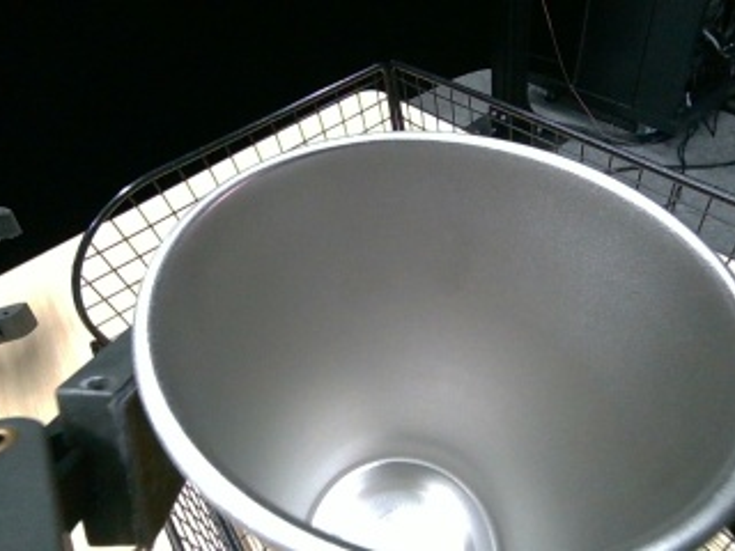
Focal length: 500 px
If you measured from the camera, would point 584,338 or point 285,148 be closer?
Options: point 584,338 | point 285,148
point 584,338
If you measured from the camera, would point 129,526 or point 515,324 be closer?
Options: point 515,324 | point 129,526
point 129,526
If you measured from the camera, would point 157,200 or point 127,407 be closer?
Options: point 157,200 | point 127,407
point 127,407
Is the gap between the camera and point 646,359 smaller than 0.04 m?
Options: Yes | No
No
For the log: distance between point 129,526 and point 584,338?
Options: 0.045 m | 0.279 m | 0.082 m | 0.151 m
0.082 m
Checking: how far is point 646,359 from point 515,324?
Options: 0.052 m | 0.029 m | 0.009 m | 0.016 m
0.029 m
Judging from the image, how far is point 127,407 from point 157,200?
Options: 0.998 m | 0.496 m
0.496 m
